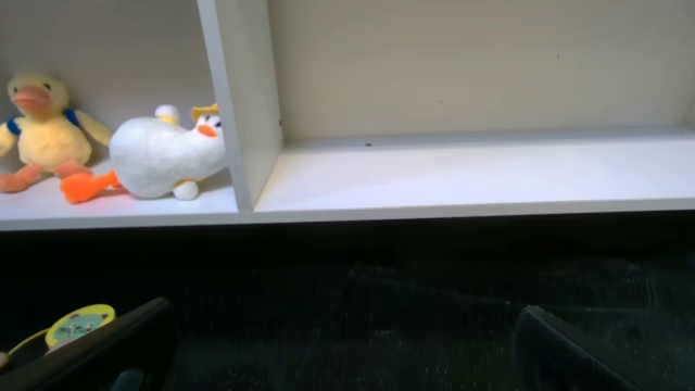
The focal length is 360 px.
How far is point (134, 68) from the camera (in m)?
0.41
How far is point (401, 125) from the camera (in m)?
0.47
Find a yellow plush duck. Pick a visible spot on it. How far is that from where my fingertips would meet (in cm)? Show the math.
Where the fingertips would meet: pixel (346, 308), depth ≈ 9.9 cm
Yellow plush duck: pixel (54, 144), depth ≈ 38.3 cm
Forward = object depth − fingertip depth = 38.3 − 9.9 = 28.4 cm
Right of the fingertips ≈ -31.6 cm
Down from the fingertips ≈ -8.9 cm
Distance = √(forward² + right² + down²) = √(28.4² + (-31.6)² + (-8.9)²) = 43.4 cm
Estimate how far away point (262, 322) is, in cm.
31.7
